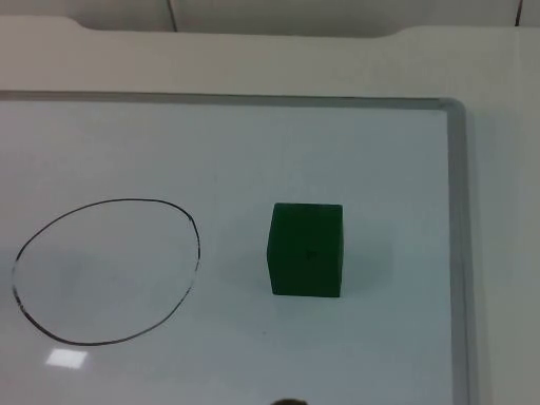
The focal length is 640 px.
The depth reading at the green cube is 427 mm.
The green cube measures 50 mm across.
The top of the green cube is 57 mm above the table.
